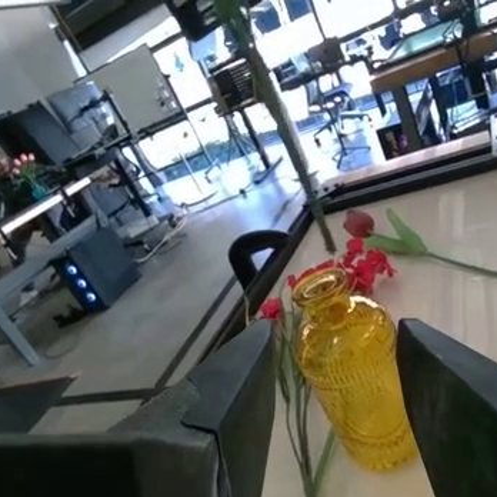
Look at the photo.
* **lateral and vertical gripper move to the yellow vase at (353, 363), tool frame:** Right 24 millimetres, down 89 millimetres.
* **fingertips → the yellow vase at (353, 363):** 161 millimetres.
